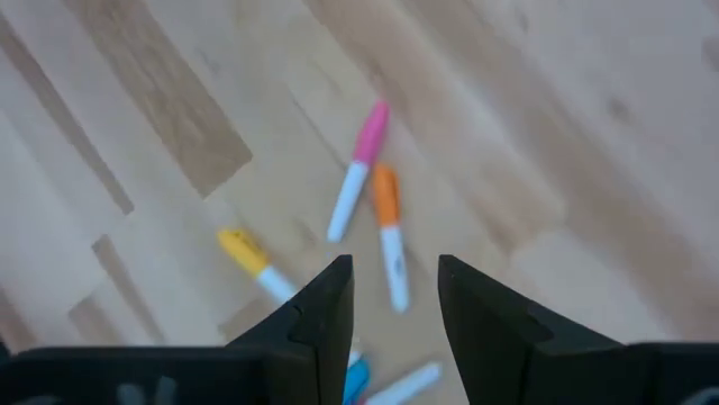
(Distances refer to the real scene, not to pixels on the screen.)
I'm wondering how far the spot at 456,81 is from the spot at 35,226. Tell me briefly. Roughly 0.312 m.
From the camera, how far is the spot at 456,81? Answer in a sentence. That's 0.223 m.
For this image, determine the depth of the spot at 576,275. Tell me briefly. Estimated at 0.210 m.
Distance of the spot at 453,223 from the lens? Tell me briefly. 0.221 m, roughly.
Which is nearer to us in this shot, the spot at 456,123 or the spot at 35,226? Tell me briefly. Looks like the spot at 456,123.
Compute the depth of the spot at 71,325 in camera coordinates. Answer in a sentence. It's about 0.256 m away.
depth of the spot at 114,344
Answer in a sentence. The spot at 114,344 sits about 0.250 m away.
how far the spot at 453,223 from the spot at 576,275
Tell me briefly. Roughly 0.076 m.
